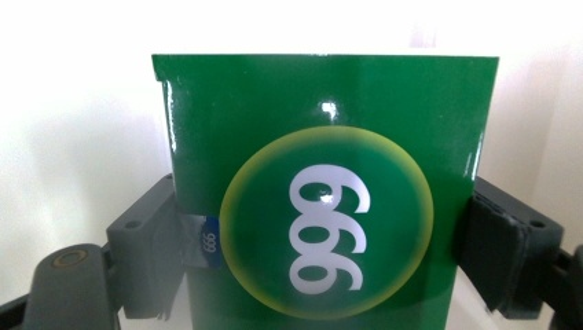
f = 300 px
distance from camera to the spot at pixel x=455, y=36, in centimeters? Around 15.6 cm
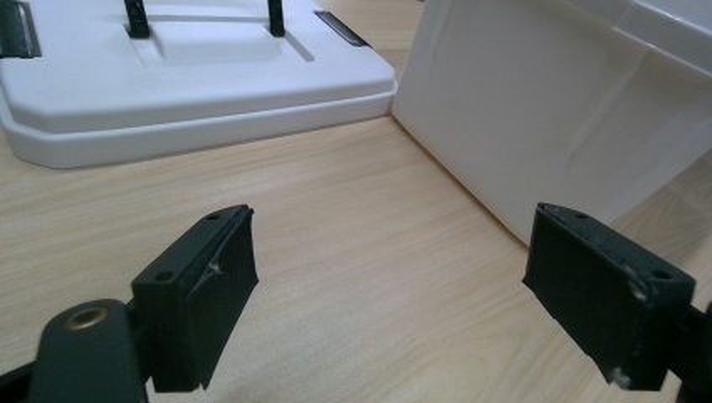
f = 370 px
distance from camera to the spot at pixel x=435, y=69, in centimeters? Around 24.8 cm
